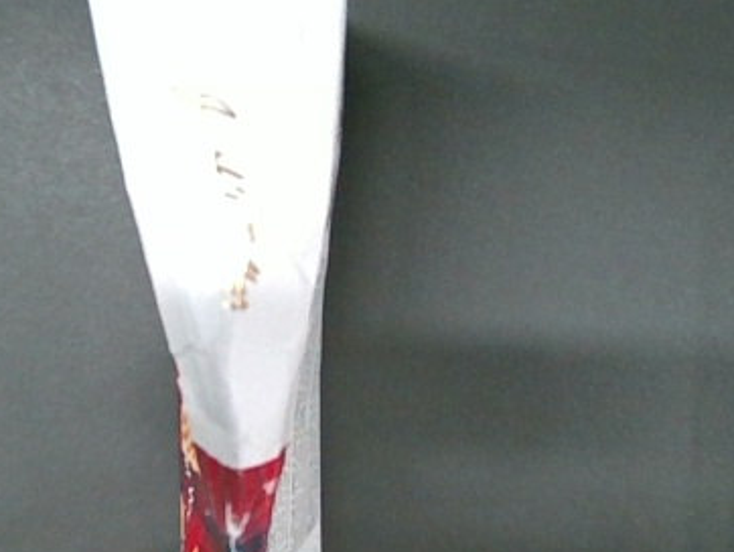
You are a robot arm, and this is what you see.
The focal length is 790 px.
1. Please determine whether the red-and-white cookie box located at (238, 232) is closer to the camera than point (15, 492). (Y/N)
Y
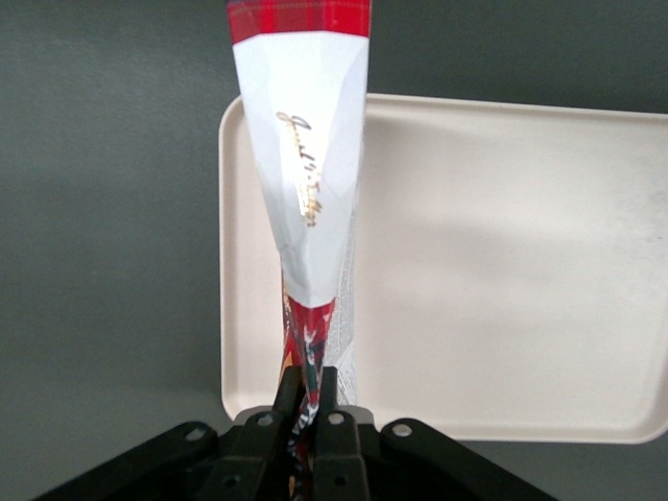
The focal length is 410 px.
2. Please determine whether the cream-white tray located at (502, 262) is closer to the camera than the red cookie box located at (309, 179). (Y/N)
N
